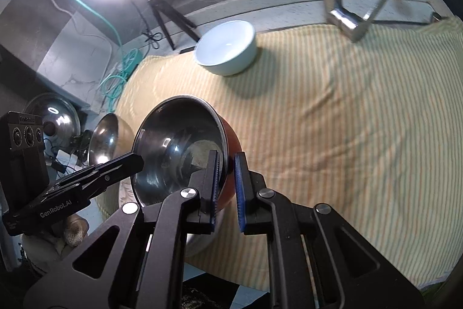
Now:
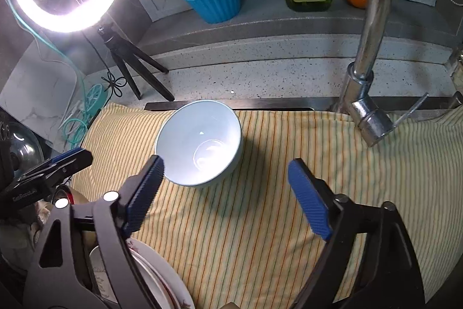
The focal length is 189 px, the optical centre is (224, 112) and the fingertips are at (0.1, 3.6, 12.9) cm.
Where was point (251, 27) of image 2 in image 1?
out of view
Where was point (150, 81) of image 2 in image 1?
[186, 29]
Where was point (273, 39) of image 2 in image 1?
out of view
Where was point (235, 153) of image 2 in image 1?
[250, 43]
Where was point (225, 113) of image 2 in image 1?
[243, 25]
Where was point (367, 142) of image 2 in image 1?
[350, 38]
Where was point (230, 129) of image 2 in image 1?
[246, 31]
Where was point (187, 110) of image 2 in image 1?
[217, 30]
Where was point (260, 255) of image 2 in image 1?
[279, 124]
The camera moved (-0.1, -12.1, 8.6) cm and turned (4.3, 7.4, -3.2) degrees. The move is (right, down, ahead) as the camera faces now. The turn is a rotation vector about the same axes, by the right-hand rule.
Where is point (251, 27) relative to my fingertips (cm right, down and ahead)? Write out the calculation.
In image 1: out of view, so can't triangulate
Depth by eye ≈ 29.8 cm
Right of the camera ≈ 4.6 cm
Down from the camera ≈ -14.4 cm
Offset = (right, down, depth) − fingertips = (4.6, -14.4, 29.8) − (0.1, 3.6, 12.9) = (4.5, -18.0, 16.9) cm
Is that point where the fingertips would close? no
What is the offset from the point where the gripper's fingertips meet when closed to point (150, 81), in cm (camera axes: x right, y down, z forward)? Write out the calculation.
In image 1: (186, 29)
Lens distortion: too large to triangulate
Depth by eye ≈ 33.6 cm
Right of the camera ≈ -13.9 cm
Down from the camera ≈ -5.9 cm
Offset = (right, down, depth) − fingertips = (-13.9, -5.9, 33.6) − (0.1, 3.6, 12.9) = (-14.0, -9.5, 20.7) cm
Is that point where the fingertips would close? no
